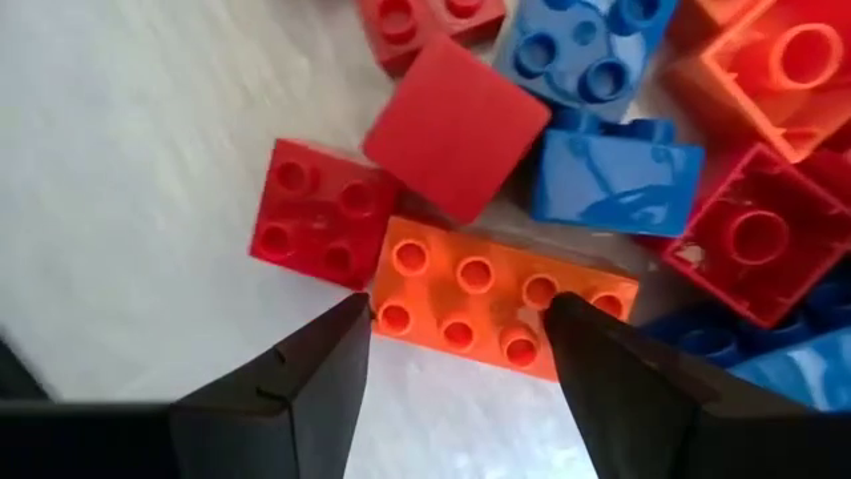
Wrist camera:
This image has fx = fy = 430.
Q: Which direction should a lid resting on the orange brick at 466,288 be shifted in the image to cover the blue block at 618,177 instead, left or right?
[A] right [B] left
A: A
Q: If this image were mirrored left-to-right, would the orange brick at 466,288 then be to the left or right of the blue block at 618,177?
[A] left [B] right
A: B
